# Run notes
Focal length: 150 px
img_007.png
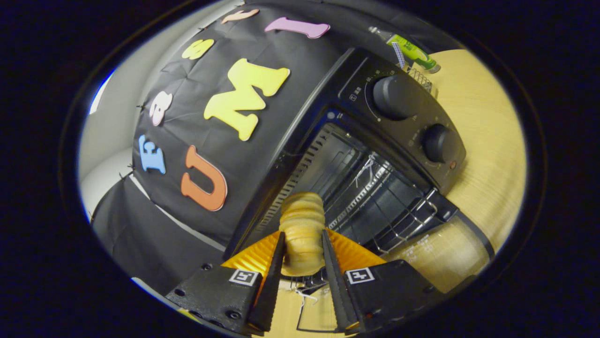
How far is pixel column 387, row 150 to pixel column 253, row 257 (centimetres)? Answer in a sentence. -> The distance from pixel column 387, row 150 to pixel column 253, row 257 is 13.3 cm.
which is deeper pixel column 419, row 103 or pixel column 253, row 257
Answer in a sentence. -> Out of pixel column 419, row 103 and pixel column 253, row 257, the one further from the camera is pixel column 253, row 257.
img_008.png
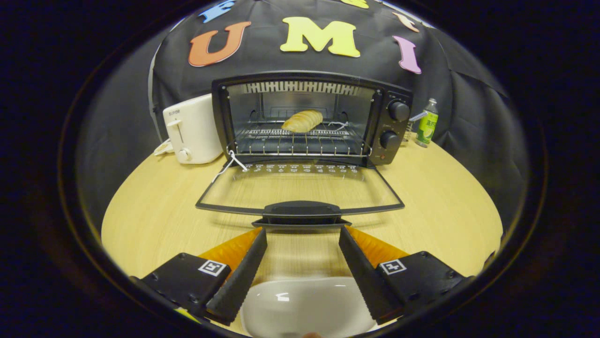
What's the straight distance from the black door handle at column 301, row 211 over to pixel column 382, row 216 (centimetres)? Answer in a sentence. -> The actual distance between the black door handle at column 301, row 211 and pixel column 382, row 216 is close to 12.9 cm.
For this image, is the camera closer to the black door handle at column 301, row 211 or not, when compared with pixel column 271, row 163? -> yes
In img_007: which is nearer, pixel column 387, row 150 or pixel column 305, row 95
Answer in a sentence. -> Between pixel column 387, row 150 and pixel column 305, row 95, the one closer to the camera is pixel column 387, row 150.
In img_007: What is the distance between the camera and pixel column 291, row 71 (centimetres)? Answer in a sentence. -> The distance from the camera to pixel column 291, row 71 comes out to 42.5 cm.
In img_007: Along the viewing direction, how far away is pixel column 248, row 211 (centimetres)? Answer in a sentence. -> The distance from the camera to pixel column 248, row 211 is 12.1 cm.
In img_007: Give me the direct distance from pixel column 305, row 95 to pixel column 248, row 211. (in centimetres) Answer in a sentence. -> The distance separating pixel column 305, row 95 and pixel column 248, row 211 is roughly 46.7 cm.
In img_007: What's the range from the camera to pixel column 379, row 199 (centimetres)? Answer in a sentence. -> From the lens, pixel column 379, row 199 is about 19.3 cm away.
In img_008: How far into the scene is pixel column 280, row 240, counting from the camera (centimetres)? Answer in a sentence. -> In camera coordinates, pixel column 280, row 240 has a depth of 16.2 cm.
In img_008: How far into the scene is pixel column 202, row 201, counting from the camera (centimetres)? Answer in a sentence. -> The camera is separated from pixel column 202, row 201 by 15.6 cm.
